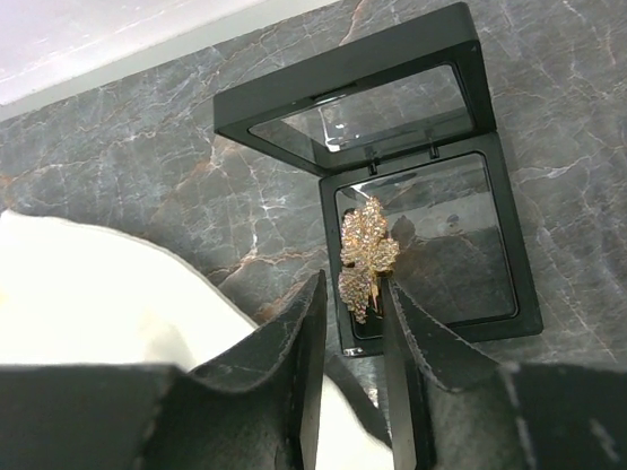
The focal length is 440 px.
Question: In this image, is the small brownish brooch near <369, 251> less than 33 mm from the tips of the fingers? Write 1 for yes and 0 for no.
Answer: 1

